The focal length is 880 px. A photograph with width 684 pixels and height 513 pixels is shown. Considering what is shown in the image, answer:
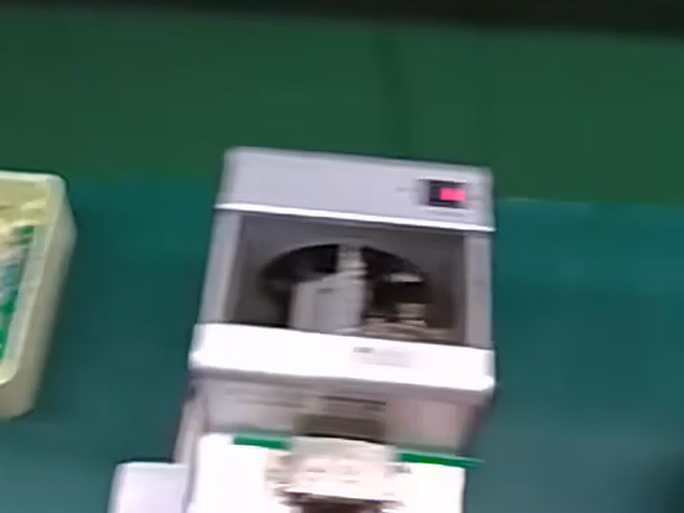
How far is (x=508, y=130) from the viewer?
73.5 centimetres

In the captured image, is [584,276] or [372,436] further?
[584,276]

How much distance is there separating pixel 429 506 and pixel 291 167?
6.73 inches

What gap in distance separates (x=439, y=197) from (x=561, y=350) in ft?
0.569

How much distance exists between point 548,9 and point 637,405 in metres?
0.351

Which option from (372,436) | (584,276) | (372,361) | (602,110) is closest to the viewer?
(372,361)

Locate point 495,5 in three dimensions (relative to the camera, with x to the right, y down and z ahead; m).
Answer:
(0.124, -0.205, 0.740)

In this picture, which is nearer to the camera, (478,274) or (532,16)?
(478,274)

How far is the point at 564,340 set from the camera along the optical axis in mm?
541

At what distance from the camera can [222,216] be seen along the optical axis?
0.403 metres

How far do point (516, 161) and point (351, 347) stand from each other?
1.342ft

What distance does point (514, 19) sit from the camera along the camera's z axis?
736 mm

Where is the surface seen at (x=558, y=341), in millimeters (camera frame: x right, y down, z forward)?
(131, 52, 541)

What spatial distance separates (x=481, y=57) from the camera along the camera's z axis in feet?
2.423

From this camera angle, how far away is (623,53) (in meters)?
0.707

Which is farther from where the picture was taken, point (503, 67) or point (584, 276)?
point (503, 67)

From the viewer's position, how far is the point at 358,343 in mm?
369

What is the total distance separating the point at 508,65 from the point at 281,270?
0.373 m

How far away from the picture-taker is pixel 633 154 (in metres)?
0.702

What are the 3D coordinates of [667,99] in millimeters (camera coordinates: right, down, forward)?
(246, -118, 691)

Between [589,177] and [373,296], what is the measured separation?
33.0cm

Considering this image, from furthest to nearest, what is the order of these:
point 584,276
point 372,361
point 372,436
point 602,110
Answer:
point 602,110 → point 584,276 → point 372,436 → point 372,361

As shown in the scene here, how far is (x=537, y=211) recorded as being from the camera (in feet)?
1.786
